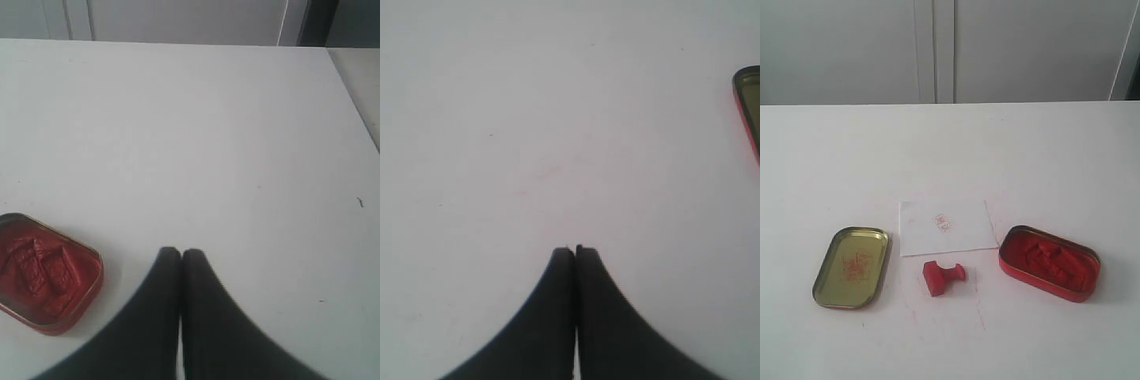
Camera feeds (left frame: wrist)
**distance camera the open red ink tin near (29, 270)
Give it in m.**
0.375 metres.

**The spot at pixel (266, 236) is how far from the camera? Give it in m.**
0.421 metres.

**Pick the nearer of the spot at pixel (53, 352) and the spot at pixel (103, 197).**
The spot at pixel (53, 352).

**Work out how far the spot at pixel (286, 71) is from the camera's viewpoint. Give it in m.**
0.630 metres.

